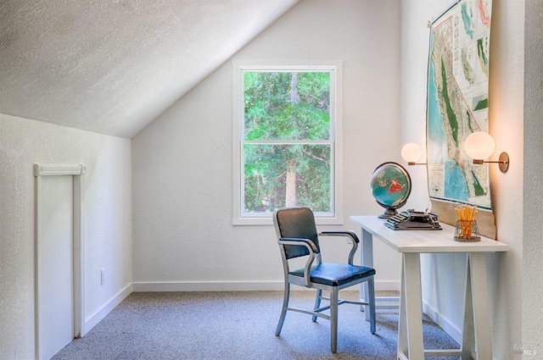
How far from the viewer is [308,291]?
452 centimetres

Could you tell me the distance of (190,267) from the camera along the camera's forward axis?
15.1 feet

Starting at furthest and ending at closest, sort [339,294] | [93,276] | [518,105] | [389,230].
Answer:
[339,294]
[93,276]
[389,230]
[518,105]

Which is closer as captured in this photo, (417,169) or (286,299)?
(286,299)

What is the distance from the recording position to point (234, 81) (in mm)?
4578

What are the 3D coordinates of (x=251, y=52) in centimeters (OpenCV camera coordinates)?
(-20, -127, 457)

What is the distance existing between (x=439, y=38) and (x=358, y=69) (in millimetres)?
1262

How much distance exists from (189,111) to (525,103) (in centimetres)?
310

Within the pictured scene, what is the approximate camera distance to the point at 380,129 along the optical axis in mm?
4574

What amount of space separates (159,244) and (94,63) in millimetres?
2414

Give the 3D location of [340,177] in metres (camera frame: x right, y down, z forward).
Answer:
(0.69, -0.03, 4.58)

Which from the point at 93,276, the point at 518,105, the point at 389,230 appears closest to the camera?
the point at 518,105

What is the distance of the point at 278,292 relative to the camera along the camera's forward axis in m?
4.49

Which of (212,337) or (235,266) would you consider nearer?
(212,337)

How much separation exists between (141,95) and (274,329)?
2.07 m

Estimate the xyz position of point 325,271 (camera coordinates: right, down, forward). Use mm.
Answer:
(380, 646, 3242)

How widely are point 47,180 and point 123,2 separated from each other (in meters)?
1.34

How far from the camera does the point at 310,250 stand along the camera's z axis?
124 inches

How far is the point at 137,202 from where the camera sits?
181 inches

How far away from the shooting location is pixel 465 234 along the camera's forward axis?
2555mm

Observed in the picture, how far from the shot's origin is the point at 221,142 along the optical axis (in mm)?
4594

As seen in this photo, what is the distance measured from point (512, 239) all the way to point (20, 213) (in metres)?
2.67
